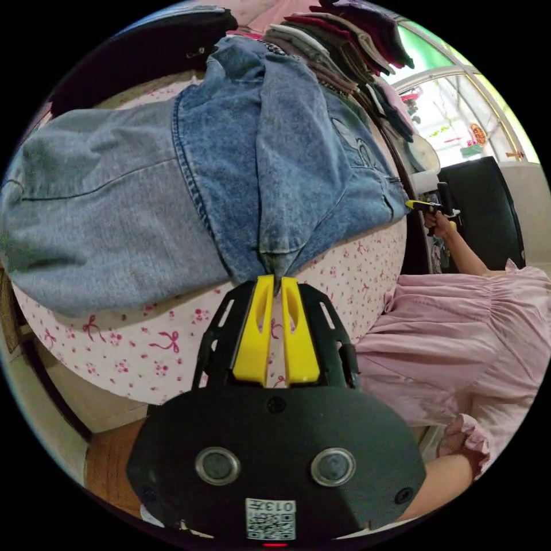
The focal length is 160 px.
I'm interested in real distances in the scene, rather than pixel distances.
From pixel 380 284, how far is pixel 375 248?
0.290 ft

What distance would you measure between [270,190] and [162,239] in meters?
0.130

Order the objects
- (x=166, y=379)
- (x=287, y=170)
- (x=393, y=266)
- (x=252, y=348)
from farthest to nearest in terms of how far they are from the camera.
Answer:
(x=393, y=266), (x=287, y=170), (x=166, y=379), (x=252, y=348)

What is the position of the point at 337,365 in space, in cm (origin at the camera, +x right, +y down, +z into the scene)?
(2.7, 3.8, 6.4)

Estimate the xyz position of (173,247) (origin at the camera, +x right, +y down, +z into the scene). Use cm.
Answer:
(-10.0, -3.2, 13.6)

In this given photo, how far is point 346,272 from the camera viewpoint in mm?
276

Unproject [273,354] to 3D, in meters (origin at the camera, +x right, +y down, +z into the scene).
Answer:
(-0.005, 0.099, 0.205)

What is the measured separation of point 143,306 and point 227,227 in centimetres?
12.2

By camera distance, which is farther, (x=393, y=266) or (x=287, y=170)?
(x=393, y=266)

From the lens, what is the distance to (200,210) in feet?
0.487

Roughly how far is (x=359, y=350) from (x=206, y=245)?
32.5cm

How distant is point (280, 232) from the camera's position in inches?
6.80

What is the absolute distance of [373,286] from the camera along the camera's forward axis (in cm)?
32.8

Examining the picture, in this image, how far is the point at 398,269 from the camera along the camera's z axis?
0.412 m

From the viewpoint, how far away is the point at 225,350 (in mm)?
70

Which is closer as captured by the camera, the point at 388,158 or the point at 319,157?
the point at 319,157

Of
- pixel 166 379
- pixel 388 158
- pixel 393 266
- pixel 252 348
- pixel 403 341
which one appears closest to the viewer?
pixel 252 348

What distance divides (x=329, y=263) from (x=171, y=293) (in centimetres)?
22.2

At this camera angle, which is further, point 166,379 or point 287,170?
point 287,170

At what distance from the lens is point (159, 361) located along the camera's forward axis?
0.447 feet

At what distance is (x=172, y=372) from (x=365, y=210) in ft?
1.316

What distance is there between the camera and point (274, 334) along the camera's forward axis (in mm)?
205

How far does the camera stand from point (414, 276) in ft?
1.268
